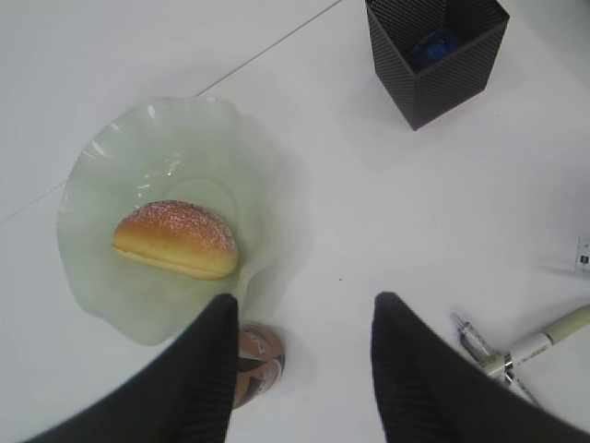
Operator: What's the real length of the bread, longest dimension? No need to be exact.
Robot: 0.11 m
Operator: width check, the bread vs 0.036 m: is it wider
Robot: Yes
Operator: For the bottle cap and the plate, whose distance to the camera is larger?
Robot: The plate
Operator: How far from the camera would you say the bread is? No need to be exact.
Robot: 0.38 m
